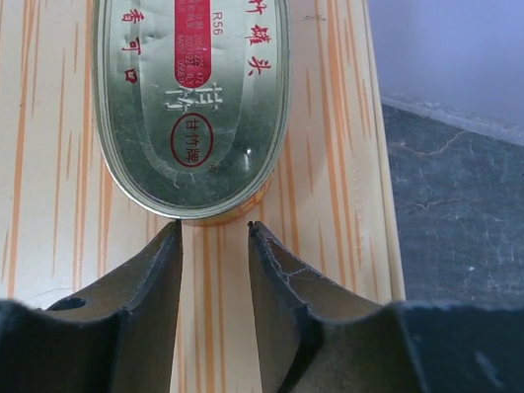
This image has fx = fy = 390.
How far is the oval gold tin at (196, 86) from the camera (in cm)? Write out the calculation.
True size: about 6.6 cm
Endpoints: (94, 86), (289, 86)
Size in the image = 289 - 94 = 195 px
Distance from the camera = focal length * true size / size in the image = 390 * 6.6 / 195 = 13.2 cm
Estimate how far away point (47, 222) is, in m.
0.17
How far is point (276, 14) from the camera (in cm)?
12.9
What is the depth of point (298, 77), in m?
0.18
